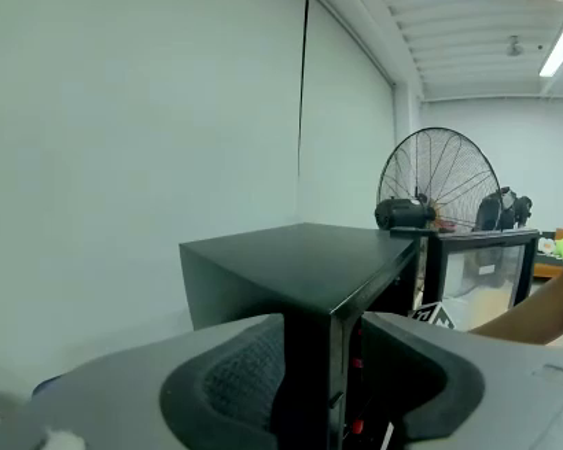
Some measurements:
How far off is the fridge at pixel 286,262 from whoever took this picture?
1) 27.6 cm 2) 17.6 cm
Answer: 1) 27.6 cm
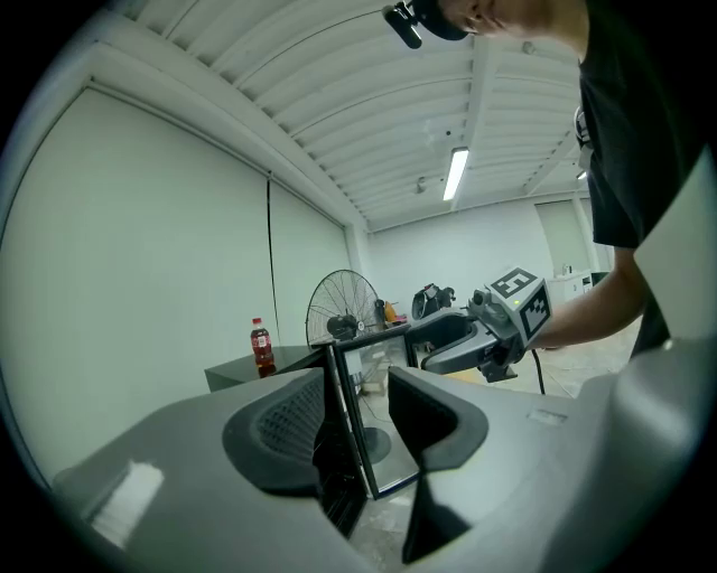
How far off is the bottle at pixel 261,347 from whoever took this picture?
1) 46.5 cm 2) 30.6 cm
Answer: 1) 46.5 cm
